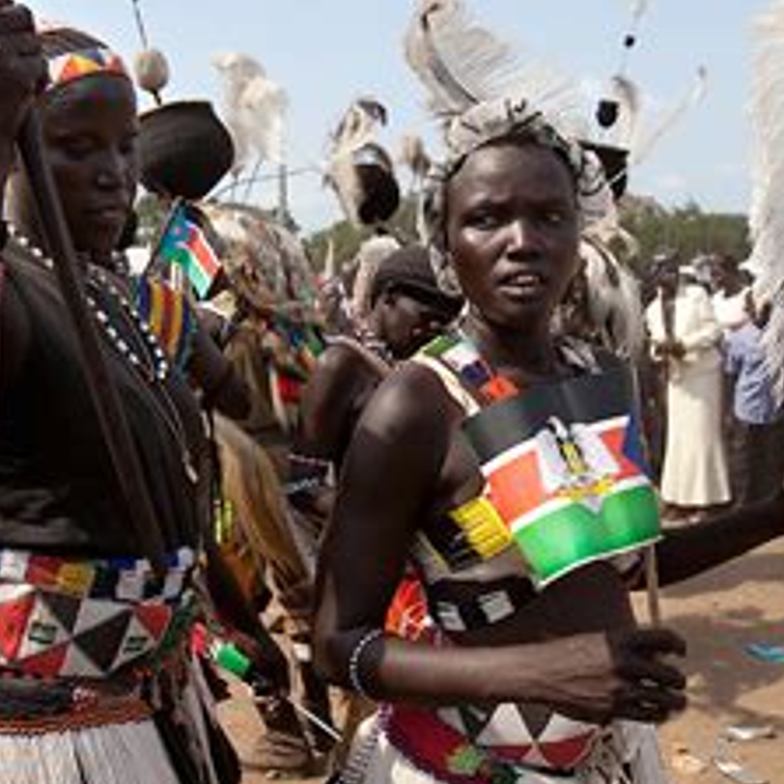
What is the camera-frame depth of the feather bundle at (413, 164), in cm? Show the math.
Opposite edges: (402, 135), (423, 186)
True size across the line of sight ≈ 31.6 cm
Size in pixels = sqrt((423 - 402)^2 + (186 - 135)^2) = 55 px
Focal length ≈ 1160 px
Depth = focal length * true size / size in pixels = 1160 * 31.6 / 55 = 666.5 cm
